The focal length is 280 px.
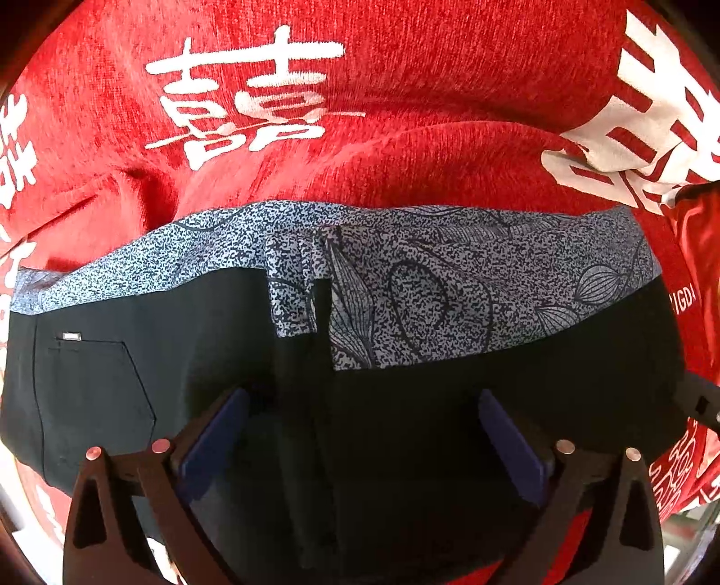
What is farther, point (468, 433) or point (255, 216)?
point (255, 216)

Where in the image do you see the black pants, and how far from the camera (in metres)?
[405,405], 0.096 metres

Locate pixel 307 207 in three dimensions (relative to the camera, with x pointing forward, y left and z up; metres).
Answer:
(0.126, 0.027, 0.048)

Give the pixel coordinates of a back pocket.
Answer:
(95, 396)

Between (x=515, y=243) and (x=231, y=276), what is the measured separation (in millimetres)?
134

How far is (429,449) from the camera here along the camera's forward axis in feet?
0.30

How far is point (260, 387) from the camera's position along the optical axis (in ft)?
0.35

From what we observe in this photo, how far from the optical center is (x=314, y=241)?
0.10 metres

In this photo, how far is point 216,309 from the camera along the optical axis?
0.12m

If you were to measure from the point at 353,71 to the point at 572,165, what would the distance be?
220 mm

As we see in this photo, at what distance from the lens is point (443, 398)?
9.8 cm

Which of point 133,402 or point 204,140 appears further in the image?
point 204,140

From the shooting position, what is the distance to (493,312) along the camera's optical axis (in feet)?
0.34

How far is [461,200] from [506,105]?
0.10 m

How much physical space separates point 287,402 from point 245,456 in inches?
1.28

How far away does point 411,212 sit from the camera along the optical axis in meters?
0.13

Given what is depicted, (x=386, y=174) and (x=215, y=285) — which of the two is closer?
(x=215, y=285)

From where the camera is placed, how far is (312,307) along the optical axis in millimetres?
102

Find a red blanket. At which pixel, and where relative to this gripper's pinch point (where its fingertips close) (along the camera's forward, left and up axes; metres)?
(405, 81), offset (0.008, -0.029, 0.186)

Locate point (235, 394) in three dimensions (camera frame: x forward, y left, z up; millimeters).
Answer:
(96, 49, -34)
